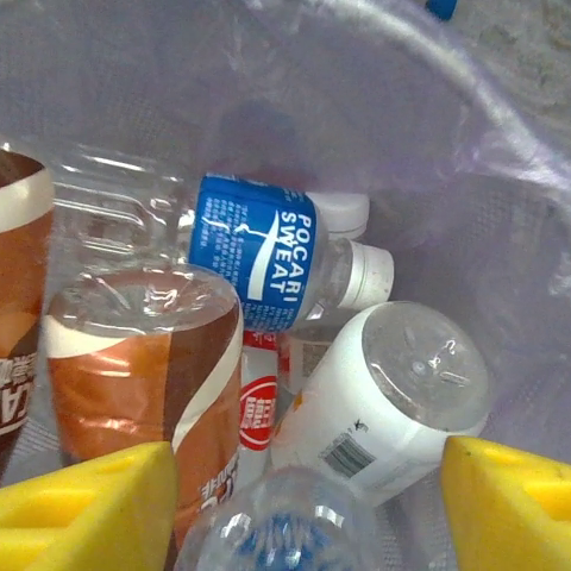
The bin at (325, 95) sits 114 millimetres from the gripper's fingertips.
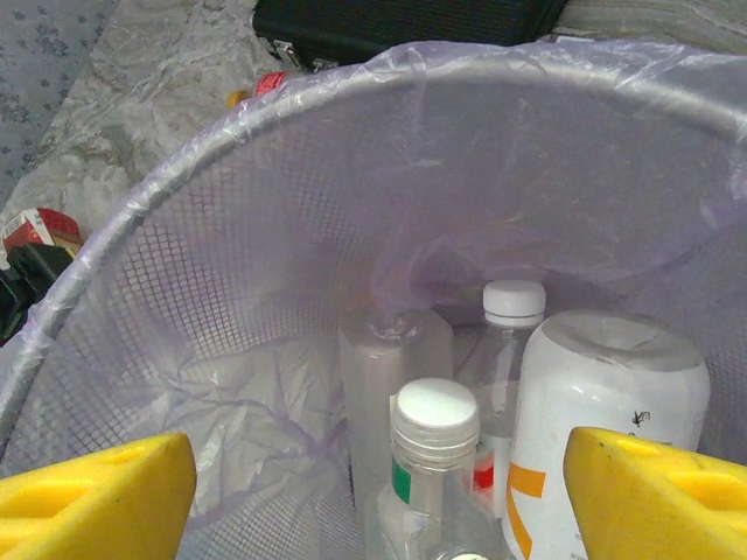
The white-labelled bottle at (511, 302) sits 158 millimetres from the gripper's fingertips.
